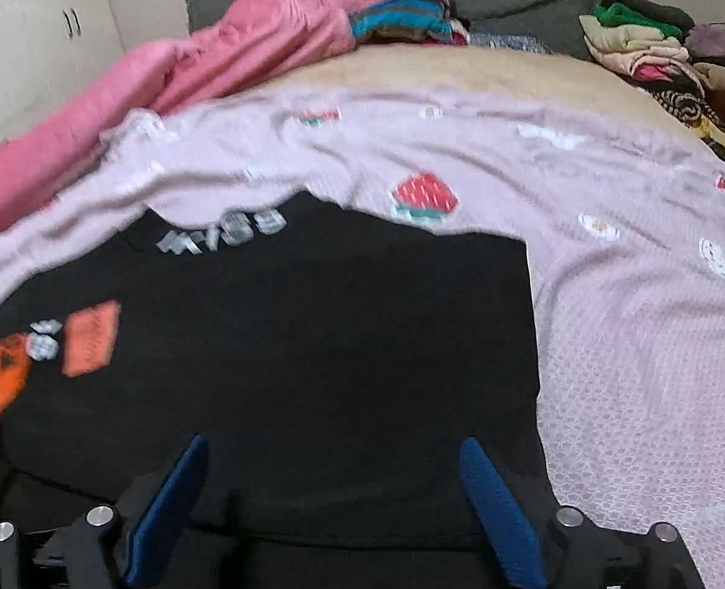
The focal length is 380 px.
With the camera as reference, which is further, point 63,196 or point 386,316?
point 63,196

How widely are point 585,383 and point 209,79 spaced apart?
92.9 centimetres

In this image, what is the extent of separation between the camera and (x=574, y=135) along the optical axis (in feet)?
1.275

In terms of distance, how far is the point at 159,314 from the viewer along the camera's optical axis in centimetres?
18.7

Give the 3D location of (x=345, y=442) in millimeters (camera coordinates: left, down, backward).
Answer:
(6, 55, -133)

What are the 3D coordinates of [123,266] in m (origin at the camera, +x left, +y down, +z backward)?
(0.168, -0.024, -0.229)

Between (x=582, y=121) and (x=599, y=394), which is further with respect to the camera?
(x=582, y=121)

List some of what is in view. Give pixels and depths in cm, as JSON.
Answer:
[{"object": "pink blanket", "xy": [48, 151], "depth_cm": 43.8}]

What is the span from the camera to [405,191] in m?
0.287

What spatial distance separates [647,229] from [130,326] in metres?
0.376

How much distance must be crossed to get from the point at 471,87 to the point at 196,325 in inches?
28.00

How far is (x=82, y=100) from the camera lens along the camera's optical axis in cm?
51.3

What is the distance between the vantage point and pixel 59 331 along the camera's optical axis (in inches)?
7.41

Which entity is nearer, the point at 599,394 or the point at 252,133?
the point at 599,394

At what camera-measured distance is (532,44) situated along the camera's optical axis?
4.200ft

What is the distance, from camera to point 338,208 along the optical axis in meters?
0.245

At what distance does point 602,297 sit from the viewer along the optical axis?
19.2 cm

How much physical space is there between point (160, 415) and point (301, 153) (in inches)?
11.79
